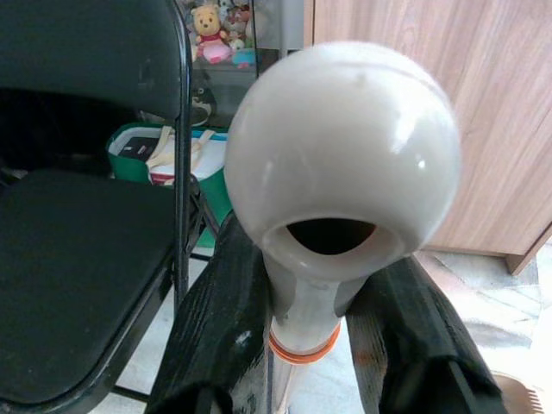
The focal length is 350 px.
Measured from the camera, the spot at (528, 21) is 50 centimetres away.
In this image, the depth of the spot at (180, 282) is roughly 50 centimetres.
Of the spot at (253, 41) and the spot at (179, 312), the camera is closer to the spot at (179, 312).
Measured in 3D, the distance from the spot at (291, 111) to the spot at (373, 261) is 3 centimetres.
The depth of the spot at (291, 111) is 6 centimetres.
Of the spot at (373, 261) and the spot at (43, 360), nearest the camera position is the spot at (373, 261).
